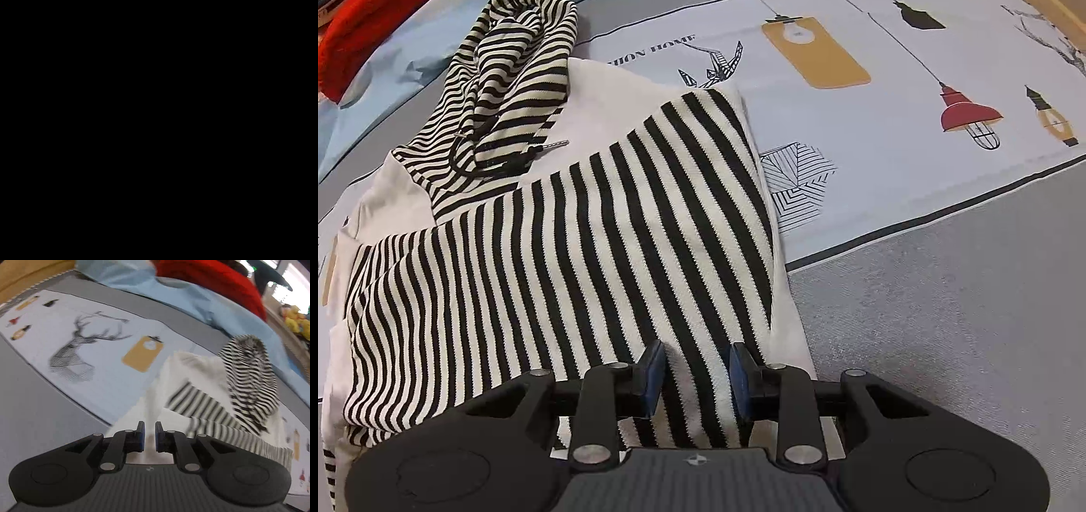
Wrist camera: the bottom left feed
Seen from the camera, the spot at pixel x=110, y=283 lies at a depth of 0.512 m.
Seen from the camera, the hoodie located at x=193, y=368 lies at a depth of 0.324 m.
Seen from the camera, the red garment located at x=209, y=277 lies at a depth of 0.415 m.
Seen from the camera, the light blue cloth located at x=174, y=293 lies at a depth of 0.505 m.
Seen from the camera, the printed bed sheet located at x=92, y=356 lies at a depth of 0.289 m.
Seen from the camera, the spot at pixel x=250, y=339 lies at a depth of 0.421 m.
